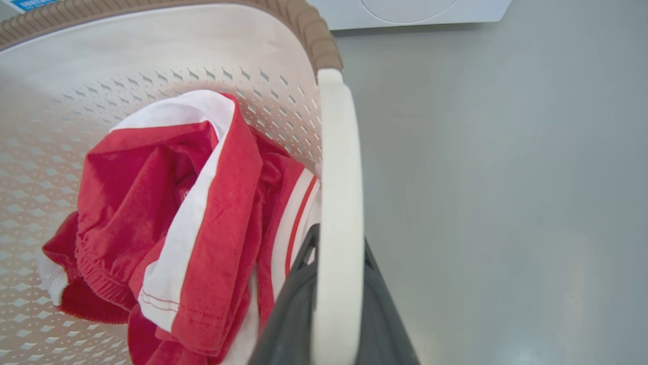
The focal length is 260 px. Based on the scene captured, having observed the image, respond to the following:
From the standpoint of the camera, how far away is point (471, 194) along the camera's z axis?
204 millimetres

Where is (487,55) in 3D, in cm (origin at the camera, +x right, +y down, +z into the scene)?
(13.9, -10.8, 22.6)

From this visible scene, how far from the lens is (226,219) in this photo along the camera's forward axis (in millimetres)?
148

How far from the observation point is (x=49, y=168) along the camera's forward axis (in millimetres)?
214

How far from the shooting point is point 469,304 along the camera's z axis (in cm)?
18.6

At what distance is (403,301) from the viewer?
20.0 cm

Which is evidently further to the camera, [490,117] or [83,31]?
[490,117]

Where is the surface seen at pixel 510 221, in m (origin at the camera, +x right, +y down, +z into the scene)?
(0.141, 0.029, 0.191)

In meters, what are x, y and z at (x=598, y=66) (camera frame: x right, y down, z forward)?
(0.217, -0.092, 0.201)

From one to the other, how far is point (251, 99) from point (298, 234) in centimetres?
9.2

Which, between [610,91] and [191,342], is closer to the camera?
[191,342]

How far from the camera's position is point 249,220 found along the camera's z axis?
0.163 metres

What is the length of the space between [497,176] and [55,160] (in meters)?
0.359

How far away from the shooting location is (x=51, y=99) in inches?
7.47

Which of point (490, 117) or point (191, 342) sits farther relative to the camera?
point (490, 117)

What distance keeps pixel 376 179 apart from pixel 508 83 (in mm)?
131

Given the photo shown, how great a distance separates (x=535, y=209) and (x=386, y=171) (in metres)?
0.115

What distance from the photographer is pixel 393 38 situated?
10.17 inches

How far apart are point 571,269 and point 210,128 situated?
0.882ft

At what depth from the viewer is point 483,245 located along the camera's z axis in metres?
0.193

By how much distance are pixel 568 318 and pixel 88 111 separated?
1.271 ft
